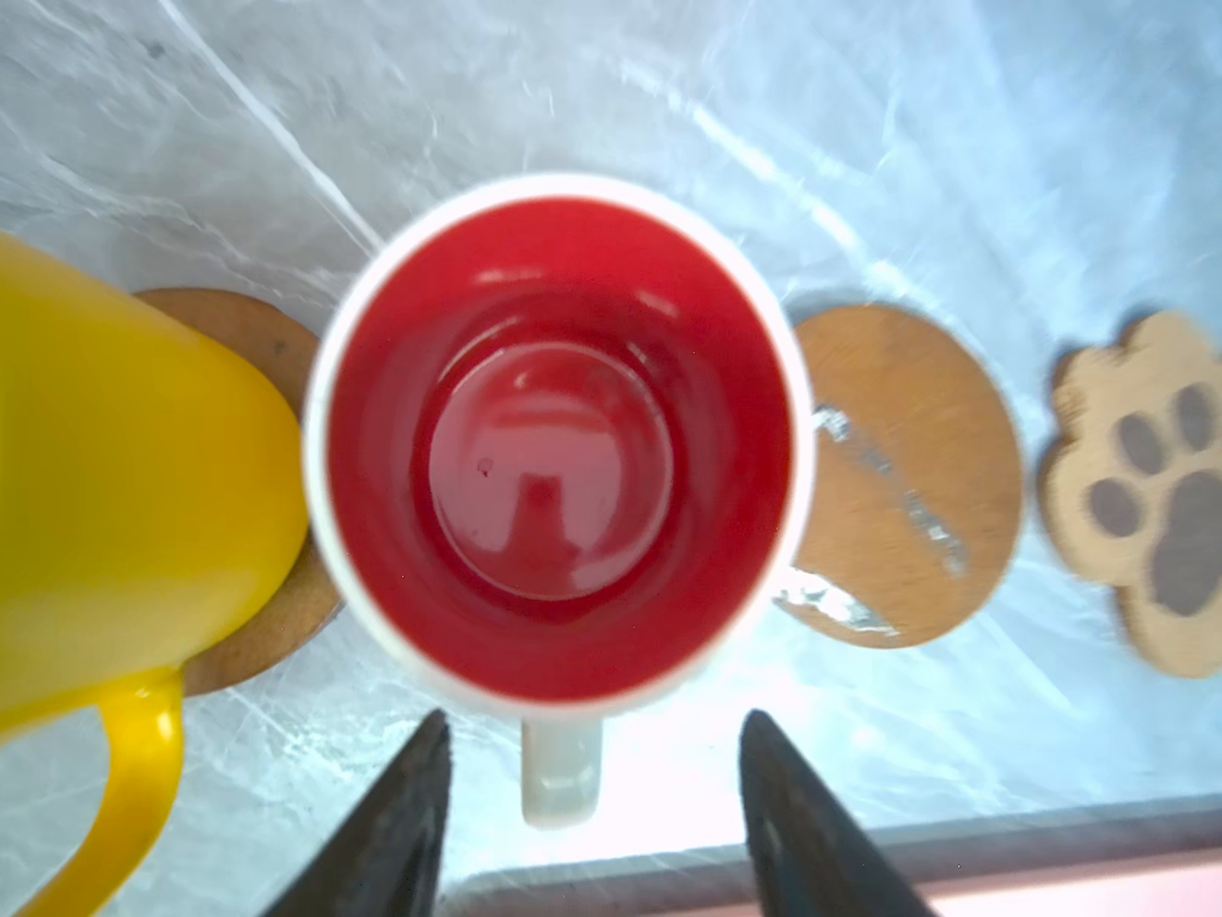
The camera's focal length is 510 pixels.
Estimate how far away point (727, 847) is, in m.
0.168
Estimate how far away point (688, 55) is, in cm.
19.3
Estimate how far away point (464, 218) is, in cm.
8.7
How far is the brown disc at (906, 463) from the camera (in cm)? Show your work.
Real size ≈ 10.7 cm
Edges: (895, 649), (916, 315)
Size in the image = sqrt((916 - 895)^2 + (649 - 315)^2) = 335 px
Distance = focal length * real size / size in the image = 510 * 10.7 / 335 = 16.3 cm
